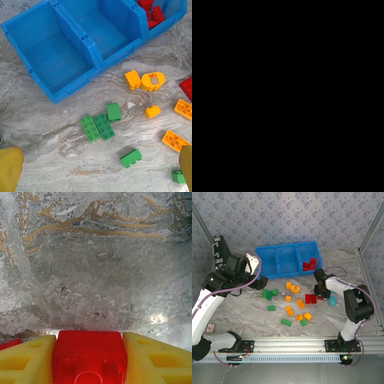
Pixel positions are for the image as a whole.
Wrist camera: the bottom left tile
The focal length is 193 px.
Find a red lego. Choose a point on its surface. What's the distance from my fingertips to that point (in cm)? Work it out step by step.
Where the fingertips would meet: at (89, 343), depth ≈ 9.3 cm
Red lego: at (87, 362), depth ≈ 8.1 cm
Forward = object depth - fingertip depth = 8.1 - 9.3 = -1.2 cm
Right of the fingertips ≈ -0.1 cm
Down from the fingertips ≈ 0.3 cm
Distance = sqrt(forward^2 + right^2 + down^2) = sqrt((-1.2)^2 + (-0.1)^2 + 0.3^2) = 1.2 cm
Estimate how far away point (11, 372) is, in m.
0.059
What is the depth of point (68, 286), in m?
0.098
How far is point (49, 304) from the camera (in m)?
0.101
